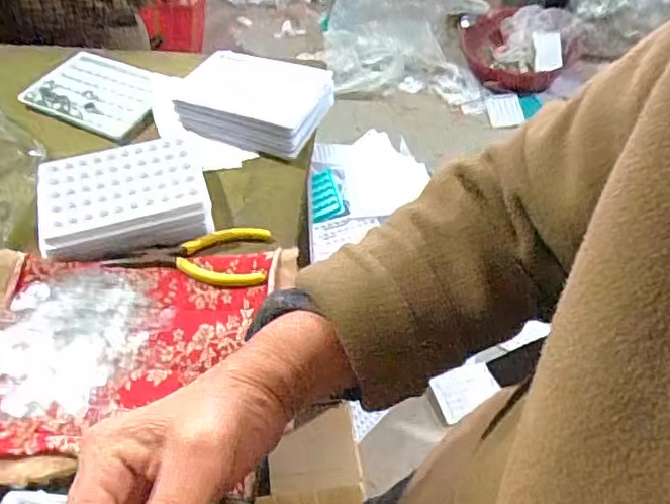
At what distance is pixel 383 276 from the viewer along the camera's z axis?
0.30m

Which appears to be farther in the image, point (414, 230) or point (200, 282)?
point (200, 282)

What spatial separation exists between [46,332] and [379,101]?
1.48 m

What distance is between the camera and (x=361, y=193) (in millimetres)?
1142

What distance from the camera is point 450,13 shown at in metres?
1.85

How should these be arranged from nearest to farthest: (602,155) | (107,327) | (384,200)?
(602,155), (107,327), (384,200)

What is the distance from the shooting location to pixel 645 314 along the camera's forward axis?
177mm

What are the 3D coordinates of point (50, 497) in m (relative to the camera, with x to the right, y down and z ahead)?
(-0.160, 0.137, 0.326)

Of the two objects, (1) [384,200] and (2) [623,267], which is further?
(1) [384,200]

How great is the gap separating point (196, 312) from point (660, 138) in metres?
0.32

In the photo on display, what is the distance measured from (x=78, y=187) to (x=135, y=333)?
14.0 centimetres

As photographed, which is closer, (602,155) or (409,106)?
(602,155)

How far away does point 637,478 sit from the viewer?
17.3cm

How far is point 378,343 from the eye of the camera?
30.0 centimetres

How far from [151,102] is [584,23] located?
1.56 metres

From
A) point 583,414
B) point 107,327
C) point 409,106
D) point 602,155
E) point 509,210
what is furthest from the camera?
point 409,106

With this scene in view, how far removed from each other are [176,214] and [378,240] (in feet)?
0.63

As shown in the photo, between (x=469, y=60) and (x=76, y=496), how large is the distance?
1819 millimetres

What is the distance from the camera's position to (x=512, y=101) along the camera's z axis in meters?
1.72

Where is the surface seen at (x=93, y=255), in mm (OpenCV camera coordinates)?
(-182, 3, 441)

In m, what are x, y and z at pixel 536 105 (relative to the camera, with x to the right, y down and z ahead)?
(0.586, -0.426, 1.716)

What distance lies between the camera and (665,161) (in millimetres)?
177

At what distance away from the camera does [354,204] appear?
1.15 meters
